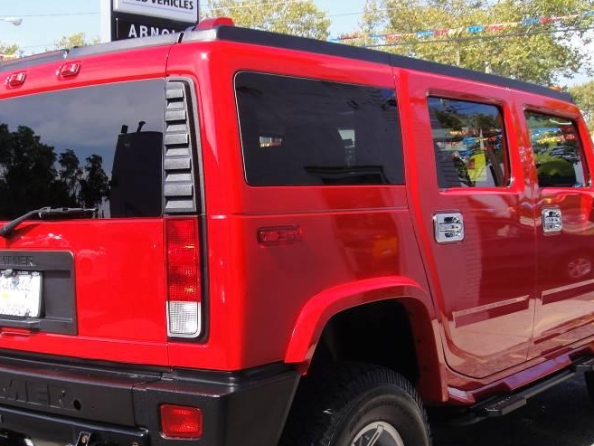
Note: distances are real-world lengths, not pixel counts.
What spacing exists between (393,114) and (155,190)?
1157 mm

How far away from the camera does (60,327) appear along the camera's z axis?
2.72m

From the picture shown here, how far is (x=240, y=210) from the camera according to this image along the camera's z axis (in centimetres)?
243

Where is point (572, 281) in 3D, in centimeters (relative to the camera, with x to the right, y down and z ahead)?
(152, 33, 439)

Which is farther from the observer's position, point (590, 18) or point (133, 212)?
point (590, 18)

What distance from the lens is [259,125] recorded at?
102 inches

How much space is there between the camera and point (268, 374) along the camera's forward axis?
247cm

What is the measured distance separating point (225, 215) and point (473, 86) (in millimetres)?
1859

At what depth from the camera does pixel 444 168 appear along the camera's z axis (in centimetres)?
348

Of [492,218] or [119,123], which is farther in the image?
[492,218]

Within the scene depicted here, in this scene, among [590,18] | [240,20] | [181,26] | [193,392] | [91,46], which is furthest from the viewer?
[240,20]

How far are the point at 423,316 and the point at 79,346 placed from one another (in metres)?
1.38

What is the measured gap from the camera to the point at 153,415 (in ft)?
7.84

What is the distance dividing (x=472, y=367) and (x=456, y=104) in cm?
121

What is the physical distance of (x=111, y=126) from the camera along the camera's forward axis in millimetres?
2655

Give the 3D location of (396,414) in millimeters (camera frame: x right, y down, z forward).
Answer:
(379, 732, 2962)

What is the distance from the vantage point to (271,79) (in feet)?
8.79

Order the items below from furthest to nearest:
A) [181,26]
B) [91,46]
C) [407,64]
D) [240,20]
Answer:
[240,20] → [181,26] → [407,64] → [91,46]

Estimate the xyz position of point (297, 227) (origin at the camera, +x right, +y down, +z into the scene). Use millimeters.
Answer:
(2, 16, 2619)

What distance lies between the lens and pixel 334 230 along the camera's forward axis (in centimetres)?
276

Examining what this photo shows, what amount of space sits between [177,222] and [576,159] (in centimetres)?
307

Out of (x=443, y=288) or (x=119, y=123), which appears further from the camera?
(x=443, y=288)

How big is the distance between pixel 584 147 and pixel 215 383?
131 inches
